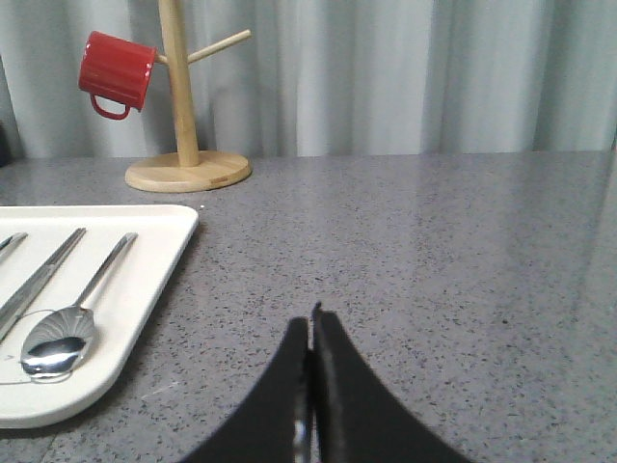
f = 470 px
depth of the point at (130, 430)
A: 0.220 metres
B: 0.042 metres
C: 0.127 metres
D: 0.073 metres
A

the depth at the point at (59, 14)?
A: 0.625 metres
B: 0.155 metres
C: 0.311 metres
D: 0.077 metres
A

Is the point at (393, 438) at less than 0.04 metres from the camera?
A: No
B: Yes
A

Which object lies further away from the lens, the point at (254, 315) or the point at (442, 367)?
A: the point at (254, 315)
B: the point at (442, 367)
A

